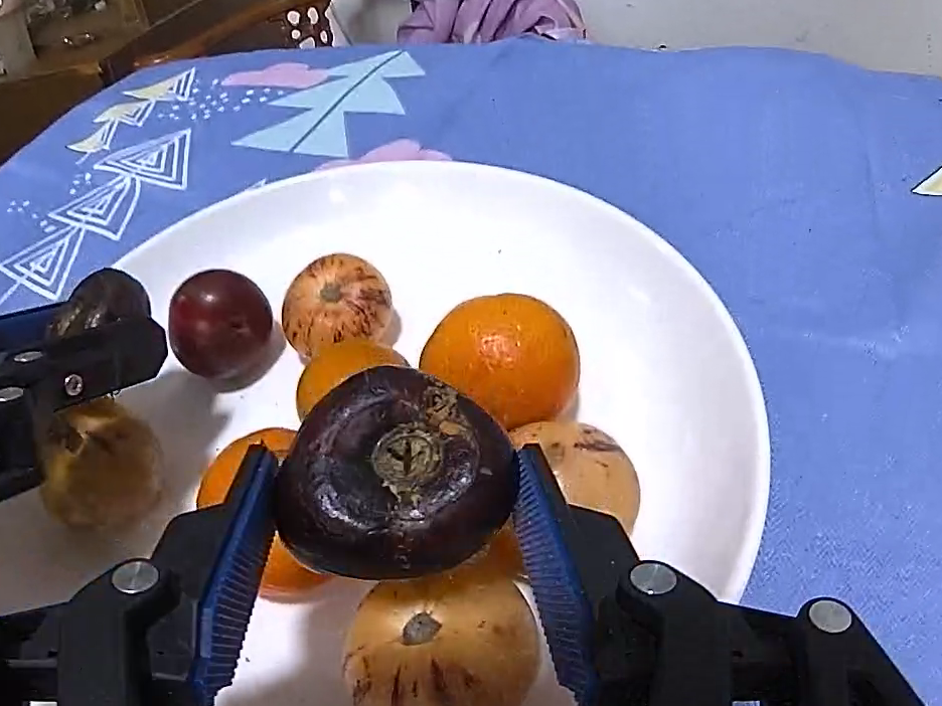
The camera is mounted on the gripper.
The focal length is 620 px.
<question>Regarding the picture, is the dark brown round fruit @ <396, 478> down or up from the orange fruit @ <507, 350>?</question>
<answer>down</answer>
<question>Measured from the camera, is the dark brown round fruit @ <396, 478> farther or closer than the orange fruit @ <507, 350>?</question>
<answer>closer</answer>
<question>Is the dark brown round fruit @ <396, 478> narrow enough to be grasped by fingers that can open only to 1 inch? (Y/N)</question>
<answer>N</answer>
